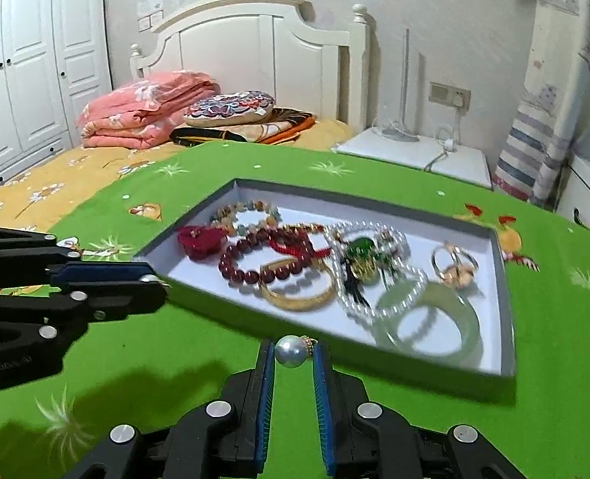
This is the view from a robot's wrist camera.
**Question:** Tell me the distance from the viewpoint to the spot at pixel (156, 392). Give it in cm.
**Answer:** I'd say 17.0 cm.

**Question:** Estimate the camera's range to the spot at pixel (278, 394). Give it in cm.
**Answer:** It's 17.2 cm away.

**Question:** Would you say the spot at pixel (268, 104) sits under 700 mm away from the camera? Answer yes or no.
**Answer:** No.

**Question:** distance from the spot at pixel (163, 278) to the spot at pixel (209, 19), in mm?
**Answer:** Close to 1675 mm.

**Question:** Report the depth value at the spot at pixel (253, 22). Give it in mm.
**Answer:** 1243 mm or so.

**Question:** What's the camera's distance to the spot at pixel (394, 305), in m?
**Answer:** It's about 0.189 m away.

